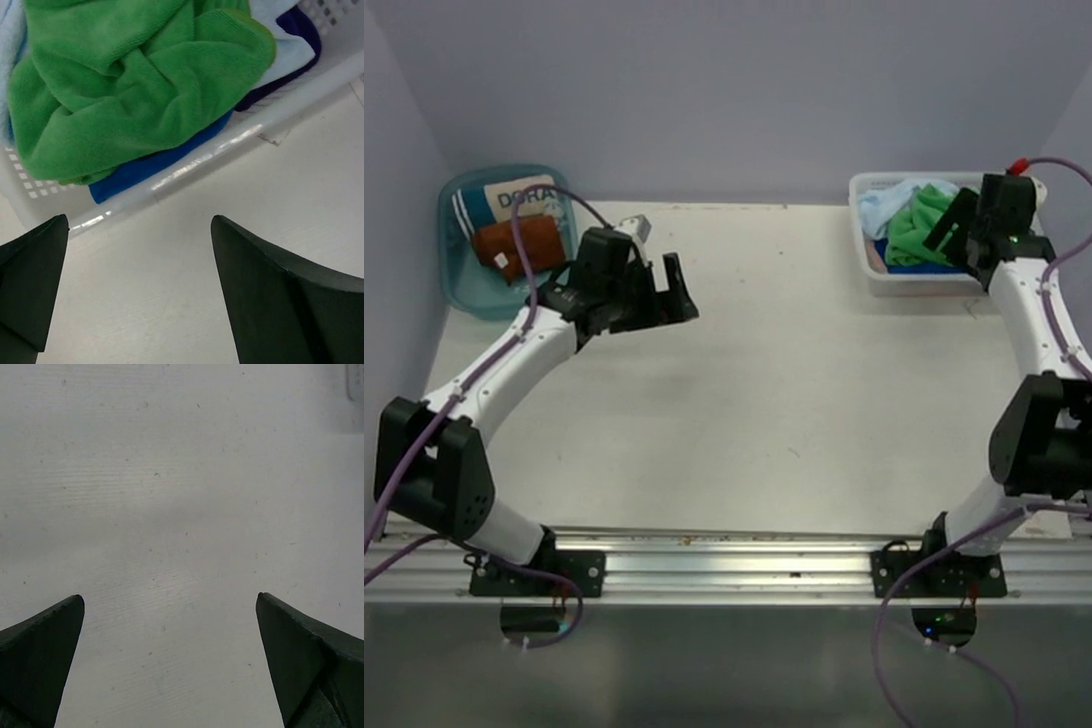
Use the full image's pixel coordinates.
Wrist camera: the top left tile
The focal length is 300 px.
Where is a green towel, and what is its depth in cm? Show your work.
Location: (136, 76)
Edges: (9, 92), (247, 92)
Span in the image = 247 − 9 = 238 px
Actual span ≈ 17.2 cm
Depth = focal length × actual span / span in the image = 300 × 17.2 / 238 = 21.7 cm
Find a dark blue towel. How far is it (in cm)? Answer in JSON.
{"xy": [151, 163], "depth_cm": 22.8}
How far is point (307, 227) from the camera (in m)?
0.301
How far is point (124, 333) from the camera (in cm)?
35.6
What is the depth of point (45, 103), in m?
0.223
